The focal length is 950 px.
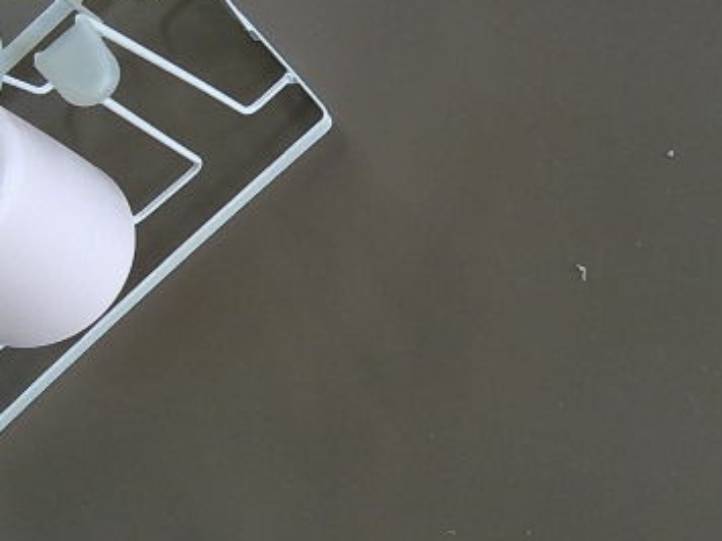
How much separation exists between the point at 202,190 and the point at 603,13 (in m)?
0.196

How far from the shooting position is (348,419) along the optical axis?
41.4 cm

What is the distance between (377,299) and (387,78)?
0.100m

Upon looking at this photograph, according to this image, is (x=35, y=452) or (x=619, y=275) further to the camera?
(x=35, y=452)

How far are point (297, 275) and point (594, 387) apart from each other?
0.137 m

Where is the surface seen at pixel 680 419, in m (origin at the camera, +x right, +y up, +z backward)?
(0.133, -0.062, -0.397)

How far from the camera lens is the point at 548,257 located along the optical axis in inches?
16.11

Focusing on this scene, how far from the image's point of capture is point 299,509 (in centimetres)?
41.4

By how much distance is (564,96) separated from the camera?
41.4 cm

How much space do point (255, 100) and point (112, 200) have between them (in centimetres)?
11.2

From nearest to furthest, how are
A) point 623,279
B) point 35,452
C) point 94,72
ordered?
point 94,72 < point 623,279 < point 35,452

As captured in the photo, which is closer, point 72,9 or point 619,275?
point 619,275

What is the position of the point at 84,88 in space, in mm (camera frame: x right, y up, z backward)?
(-80, 53, -273)

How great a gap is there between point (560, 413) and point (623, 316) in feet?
0.162

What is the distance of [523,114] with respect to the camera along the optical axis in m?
0.416

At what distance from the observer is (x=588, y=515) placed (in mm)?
398

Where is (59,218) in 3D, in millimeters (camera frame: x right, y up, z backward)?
(-95, 16, -299)

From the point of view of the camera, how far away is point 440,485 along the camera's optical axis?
0.407 meters

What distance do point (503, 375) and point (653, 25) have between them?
167 millimetres

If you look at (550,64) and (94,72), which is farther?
(550,64)

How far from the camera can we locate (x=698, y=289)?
1.313 ft

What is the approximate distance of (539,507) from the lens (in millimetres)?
401

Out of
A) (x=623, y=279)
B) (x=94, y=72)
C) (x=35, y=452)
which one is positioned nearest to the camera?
(x=94, y=72)
